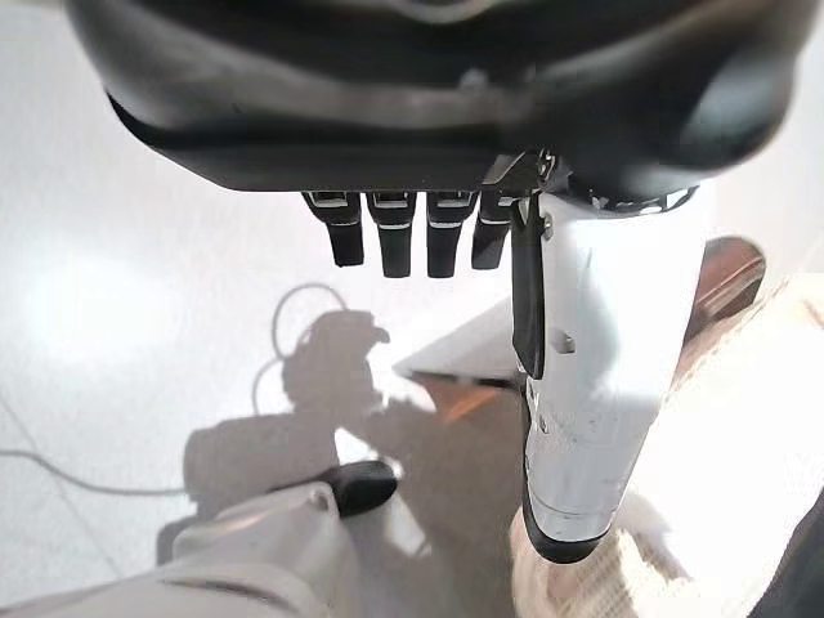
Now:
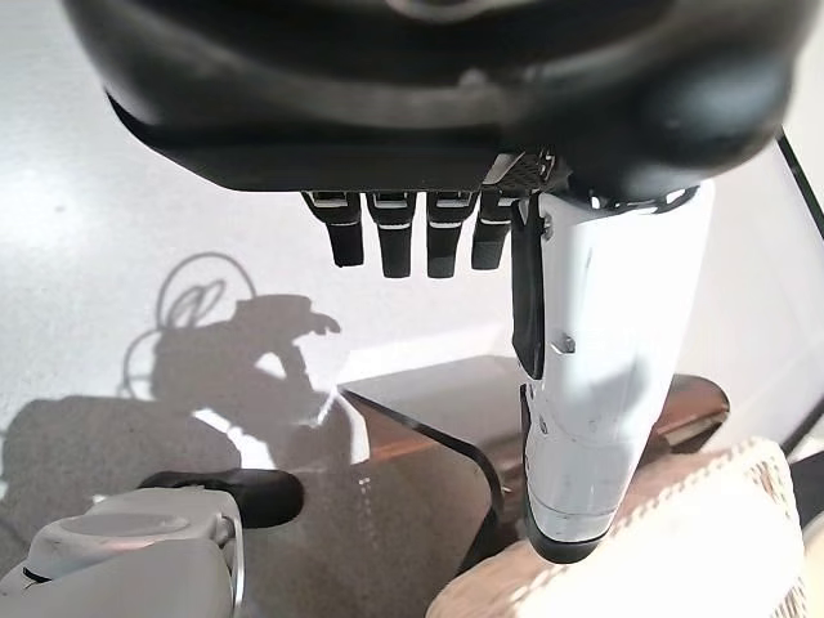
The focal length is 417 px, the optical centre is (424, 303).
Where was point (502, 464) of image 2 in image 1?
hidden
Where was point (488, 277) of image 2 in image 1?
hidden
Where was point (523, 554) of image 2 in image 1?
hidden
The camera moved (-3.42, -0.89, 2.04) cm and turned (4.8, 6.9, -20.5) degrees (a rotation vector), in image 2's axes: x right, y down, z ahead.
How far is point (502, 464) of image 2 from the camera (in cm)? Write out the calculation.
Same point in image 1: hidden, so can't triangulate
Estimated depth: about 25.1 cm
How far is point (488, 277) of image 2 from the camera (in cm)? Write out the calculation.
Same point in image 1: hidden, so can't triangulate
Estimated depth: about 65.7 cm
